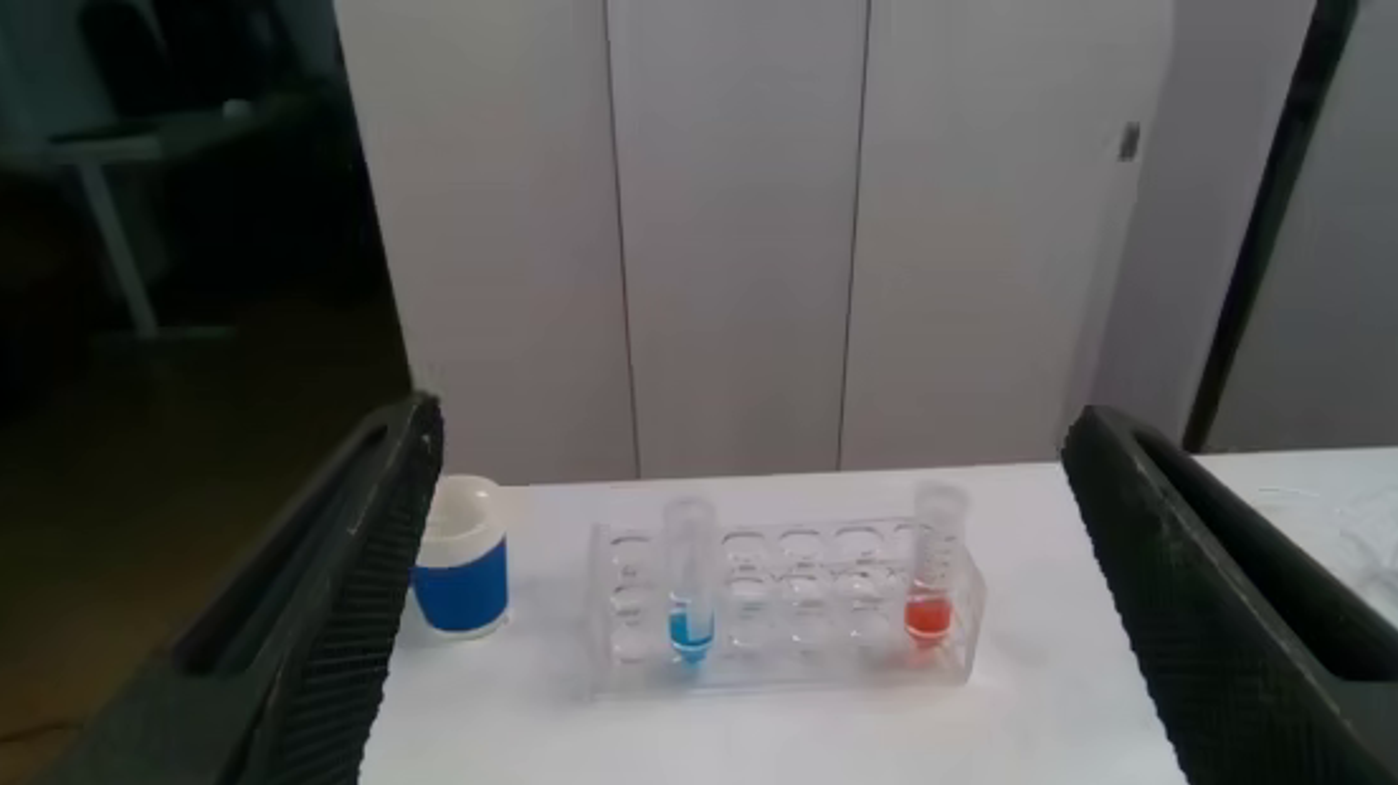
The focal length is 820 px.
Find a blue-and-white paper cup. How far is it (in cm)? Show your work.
Location: (457, 578)
Edge pixels: (459, 477), (459, 634)
Apparent size = 634 − 477 = 157 px
Real size ≈ 10.6 cm
Distance from the camera = focal length × real size / apparent size = 820 × 10.6 / 157 = 55.4 cm
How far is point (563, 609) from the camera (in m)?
0.585
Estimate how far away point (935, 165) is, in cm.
126.5
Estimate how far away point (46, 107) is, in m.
2.758
